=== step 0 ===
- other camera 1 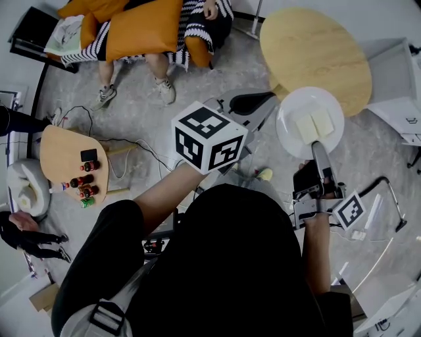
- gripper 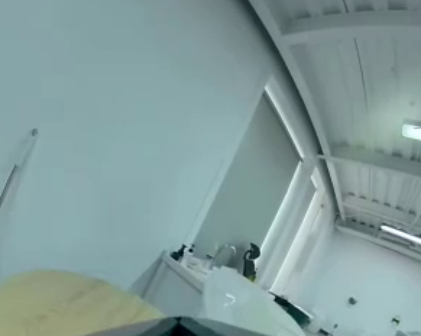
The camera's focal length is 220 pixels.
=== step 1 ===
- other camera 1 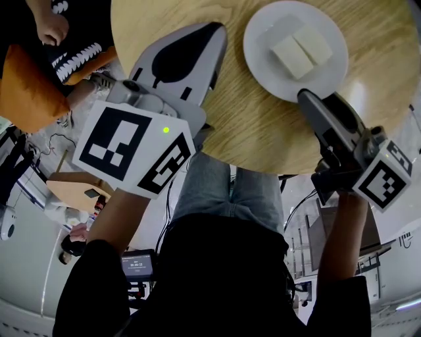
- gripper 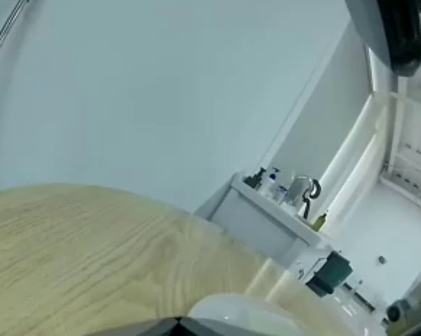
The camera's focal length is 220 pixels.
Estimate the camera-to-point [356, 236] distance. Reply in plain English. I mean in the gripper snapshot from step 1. 4.18 m from the camera.
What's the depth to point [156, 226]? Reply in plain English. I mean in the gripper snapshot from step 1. Roughly 0.31 m.
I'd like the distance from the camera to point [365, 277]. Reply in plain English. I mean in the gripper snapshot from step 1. I'd estimate 3.90 m.
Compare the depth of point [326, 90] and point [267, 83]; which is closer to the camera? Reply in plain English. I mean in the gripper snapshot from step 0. point [267, 83]
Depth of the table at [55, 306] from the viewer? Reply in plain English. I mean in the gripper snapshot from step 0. 0.38 m or so.
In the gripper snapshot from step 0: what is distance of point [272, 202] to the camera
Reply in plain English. Point [272, 202] sits about 2.58 m away.
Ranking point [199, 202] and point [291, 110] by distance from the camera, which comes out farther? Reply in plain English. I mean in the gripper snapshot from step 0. My answer is point [291, 110].
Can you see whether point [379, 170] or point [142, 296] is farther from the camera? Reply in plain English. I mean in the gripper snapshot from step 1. Point [379, 170] is further away.
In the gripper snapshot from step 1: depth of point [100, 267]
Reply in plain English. The camera is 0.16 m from point [100, 267].
